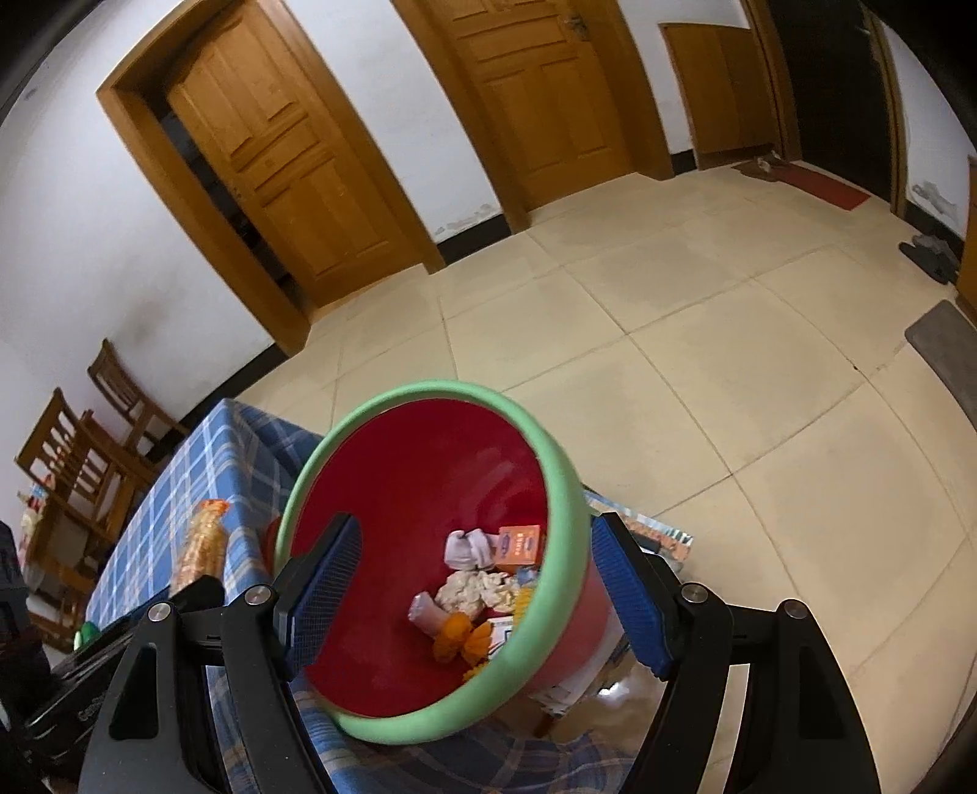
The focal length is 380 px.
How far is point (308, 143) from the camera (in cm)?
134.7
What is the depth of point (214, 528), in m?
0.163
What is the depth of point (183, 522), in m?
0.300
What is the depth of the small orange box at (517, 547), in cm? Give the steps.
Real size: about 4.4 cm
Endpoints: (516, 525), (518, 566)
Size in the image = sqrt((518 - 516)^2 + (566 - 525)^2) = 41 px
Depth = focal length * real size / size in the image = 380 * 4.4 / 41 = 40.8 cm
